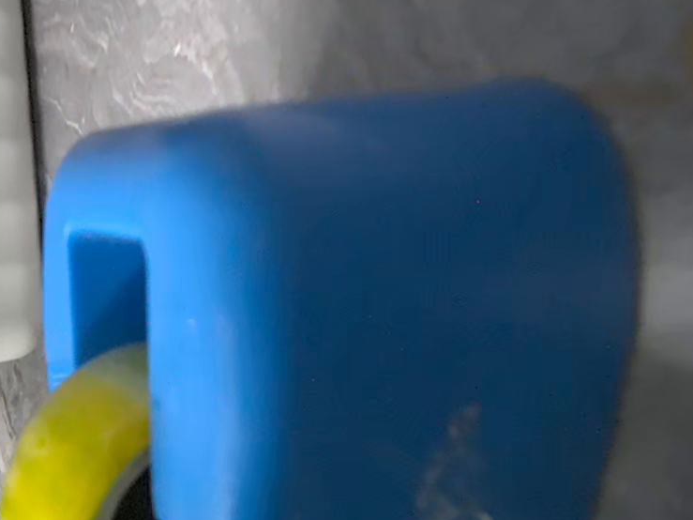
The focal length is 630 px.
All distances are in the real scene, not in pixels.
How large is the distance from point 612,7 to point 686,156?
0.02 metres

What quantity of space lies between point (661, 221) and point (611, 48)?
1.7 centimetres

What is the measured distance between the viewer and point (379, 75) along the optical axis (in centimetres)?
10.2

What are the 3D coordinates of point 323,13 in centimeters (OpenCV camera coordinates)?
(-0.5, -3.6, 10.9)

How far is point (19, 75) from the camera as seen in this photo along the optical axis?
20.8cm

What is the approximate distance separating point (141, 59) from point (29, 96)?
0.09 m

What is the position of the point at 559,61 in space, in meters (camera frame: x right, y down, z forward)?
(0.021, -0.019, 0.083)

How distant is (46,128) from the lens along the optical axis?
0.20m

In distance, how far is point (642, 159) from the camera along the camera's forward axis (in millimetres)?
78

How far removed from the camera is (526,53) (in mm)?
86

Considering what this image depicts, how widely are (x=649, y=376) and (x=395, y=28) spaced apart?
5.3 cm

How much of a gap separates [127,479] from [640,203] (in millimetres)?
60

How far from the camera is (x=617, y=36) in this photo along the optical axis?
7.9 centimetres

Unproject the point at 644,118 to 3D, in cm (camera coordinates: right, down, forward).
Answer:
(2.8, -1.2, 7.7)

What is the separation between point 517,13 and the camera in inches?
3.41

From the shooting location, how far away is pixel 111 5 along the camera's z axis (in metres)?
0.16

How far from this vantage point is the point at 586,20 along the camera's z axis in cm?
8.1
